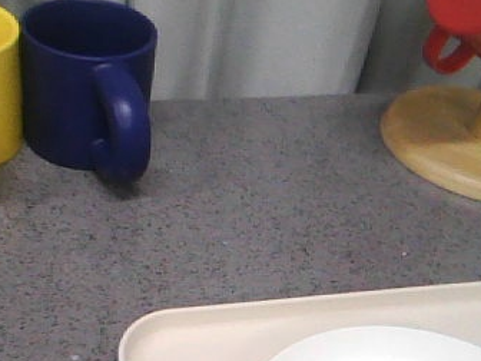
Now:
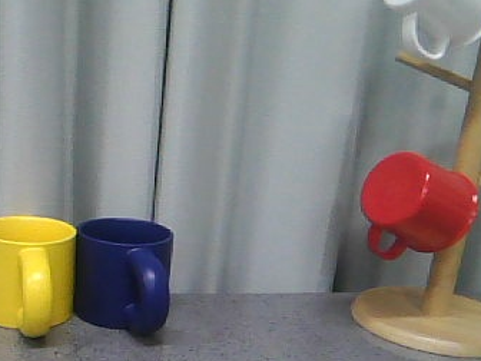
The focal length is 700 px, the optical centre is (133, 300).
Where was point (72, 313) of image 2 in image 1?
[21, 142]
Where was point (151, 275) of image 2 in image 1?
[125, 108]
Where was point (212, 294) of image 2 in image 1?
[204, 101]
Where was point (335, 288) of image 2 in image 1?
[361, 86]
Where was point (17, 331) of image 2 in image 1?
out of view
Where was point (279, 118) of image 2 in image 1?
out of view
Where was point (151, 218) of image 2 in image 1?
out of view
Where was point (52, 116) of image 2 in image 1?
out of view
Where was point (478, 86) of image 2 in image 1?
out of view
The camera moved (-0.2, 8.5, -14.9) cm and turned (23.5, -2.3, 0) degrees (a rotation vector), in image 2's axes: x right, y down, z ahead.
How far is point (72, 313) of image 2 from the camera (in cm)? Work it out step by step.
Same point in image 1: (21, 142)
Lens distortion: small
Corrected for the turn = (21, 142) rotated by (-23.5, 2.3, 0) degrees = (51, 433)
Disparity in y = 433 - 313 = 120 px
Pixels from centre = 433 - 300 = 133 px
Depth = (focal length · move down - pixels from centre · move ahead) / disparity = (700 · 8.5 - 133 · (-14.9)) / 120 = (5950 - (-1981.7)) / 120 = 7931.7 / 120 = 66.1 cm
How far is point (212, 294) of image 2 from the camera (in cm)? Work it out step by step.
Same point in image 1: (204, 101)
Lens distortion: small
Corrected for the turn = (204, 101) rotated by (-23.5, 2.3, 0) degrees = (230, 394)
Disparity in y = 394 - 294 = 100 px
Pixels from centre = 394 - 300 = 94 px
Depth = (focal length · move down - pixels from centre · move ahead) / disparity = (700 · 8.5 - 94 · (-14.9)) / 100 = (5950 - (-1400.6)) / 100 = 7350.6 / 100 = 73.5 cm
